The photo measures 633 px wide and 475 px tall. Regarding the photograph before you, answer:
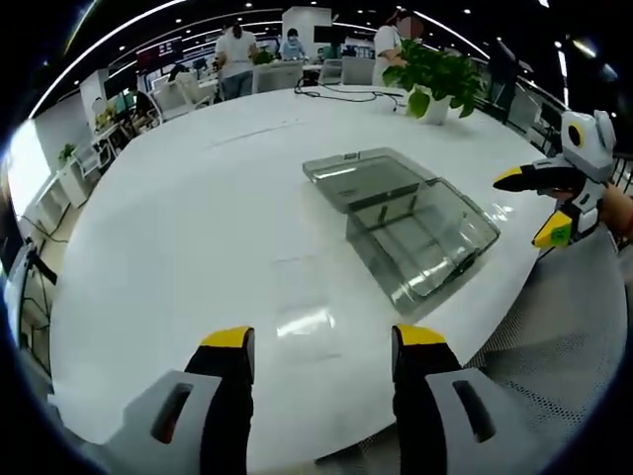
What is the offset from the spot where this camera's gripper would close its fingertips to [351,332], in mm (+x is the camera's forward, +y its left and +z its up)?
(53, -23, -26)

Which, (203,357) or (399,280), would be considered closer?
(203,357)

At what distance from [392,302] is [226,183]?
0.30m

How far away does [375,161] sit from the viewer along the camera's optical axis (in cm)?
30.6

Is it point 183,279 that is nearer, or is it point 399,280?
point 399,280

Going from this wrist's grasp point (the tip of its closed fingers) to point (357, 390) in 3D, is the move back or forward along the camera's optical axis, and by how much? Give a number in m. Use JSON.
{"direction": "forward", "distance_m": 0.020}

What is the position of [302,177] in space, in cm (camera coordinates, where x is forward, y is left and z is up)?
(31.6, 3.0, 9.2)

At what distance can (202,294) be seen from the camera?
0.613 ft

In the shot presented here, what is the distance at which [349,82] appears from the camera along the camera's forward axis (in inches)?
71.53

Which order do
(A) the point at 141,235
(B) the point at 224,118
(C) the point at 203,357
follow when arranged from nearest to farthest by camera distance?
(C) the point at 203,357 < (A) the point at 141,235 < (B) the point at 224,118

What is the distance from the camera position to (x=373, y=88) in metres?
0.96

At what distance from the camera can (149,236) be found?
236 mm

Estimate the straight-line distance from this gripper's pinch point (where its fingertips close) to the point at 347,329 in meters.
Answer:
0.06

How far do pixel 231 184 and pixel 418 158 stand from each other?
1.183 feet

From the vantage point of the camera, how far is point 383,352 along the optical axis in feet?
0.51

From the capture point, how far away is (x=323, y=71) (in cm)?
208.8

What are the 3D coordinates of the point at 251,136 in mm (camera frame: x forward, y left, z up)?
(438, 166, 241)

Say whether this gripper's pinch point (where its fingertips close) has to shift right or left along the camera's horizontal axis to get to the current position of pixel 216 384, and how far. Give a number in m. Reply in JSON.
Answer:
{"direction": "left", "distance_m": 0.041}

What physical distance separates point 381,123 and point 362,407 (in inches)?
24.06

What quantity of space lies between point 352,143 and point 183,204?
1.122ft

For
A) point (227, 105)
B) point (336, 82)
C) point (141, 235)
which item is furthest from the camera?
point (336, 82)

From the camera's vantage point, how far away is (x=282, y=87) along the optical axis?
146.5 cm

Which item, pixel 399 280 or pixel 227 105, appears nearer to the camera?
pixel 399 280

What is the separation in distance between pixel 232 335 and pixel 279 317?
3.67 inches

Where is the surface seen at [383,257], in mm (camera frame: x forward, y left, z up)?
(169, -52, -17)

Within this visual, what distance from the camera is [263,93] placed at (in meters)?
0.82

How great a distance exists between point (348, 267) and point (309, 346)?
0.295 ft
